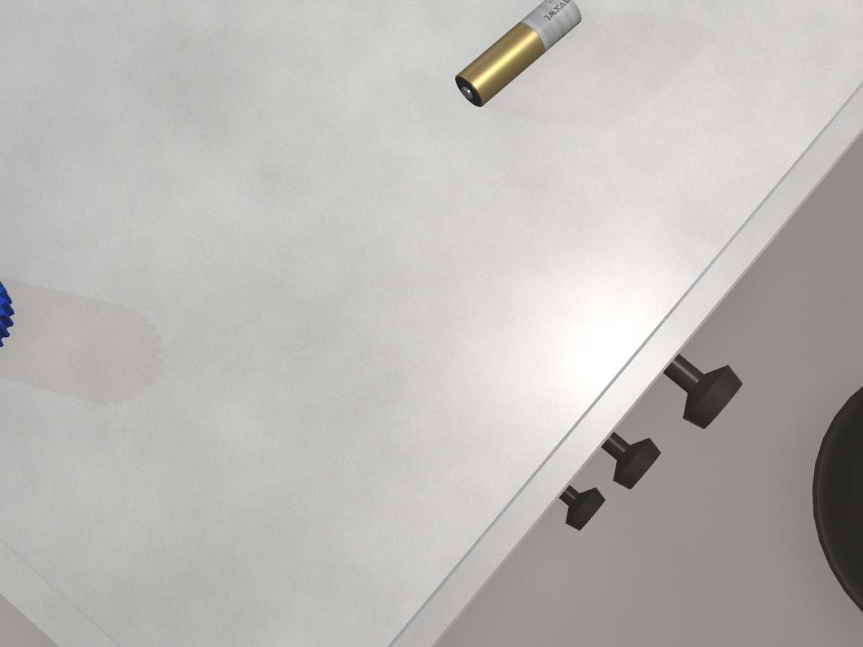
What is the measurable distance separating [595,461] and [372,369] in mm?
504

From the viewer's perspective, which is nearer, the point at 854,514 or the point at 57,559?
the point at 57,559

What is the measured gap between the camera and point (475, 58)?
576mm

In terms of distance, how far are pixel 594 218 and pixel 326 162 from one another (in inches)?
3.80

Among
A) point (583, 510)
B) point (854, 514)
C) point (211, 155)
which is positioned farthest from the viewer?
point (854, 514)

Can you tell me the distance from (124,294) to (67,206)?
0.04 metres

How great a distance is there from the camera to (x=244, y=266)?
0.55 meters

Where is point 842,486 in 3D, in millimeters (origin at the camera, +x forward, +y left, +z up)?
(1020, -262, -104)

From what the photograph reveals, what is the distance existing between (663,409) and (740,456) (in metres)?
0.06

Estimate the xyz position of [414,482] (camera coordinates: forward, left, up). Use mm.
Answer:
(535, 6, -53)

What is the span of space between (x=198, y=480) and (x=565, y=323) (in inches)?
5.37

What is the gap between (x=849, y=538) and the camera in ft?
3.33

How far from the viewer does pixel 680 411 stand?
104.0cm

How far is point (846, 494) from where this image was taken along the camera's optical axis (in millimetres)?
1022

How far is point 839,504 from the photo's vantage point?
1016 millimetres

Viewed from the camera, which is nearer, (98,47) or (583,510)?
(98,47)

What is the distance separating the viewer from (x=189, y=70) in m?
0.57

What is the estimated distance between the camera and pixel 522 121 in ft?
1.88

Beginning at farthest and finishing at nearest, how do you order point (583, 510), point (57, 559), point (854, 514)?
point (854, 514), point (583, 510), point (57, 559)

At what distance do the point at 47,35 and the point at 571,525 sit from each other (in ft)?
1.56

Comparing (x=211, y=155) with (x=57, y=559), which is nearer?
(x=57, y=559)

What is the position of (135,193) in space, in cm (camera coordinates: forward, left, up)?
(55.4, 10.3, 4.5)

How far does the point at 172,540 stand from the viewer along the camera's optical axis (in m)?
0.53
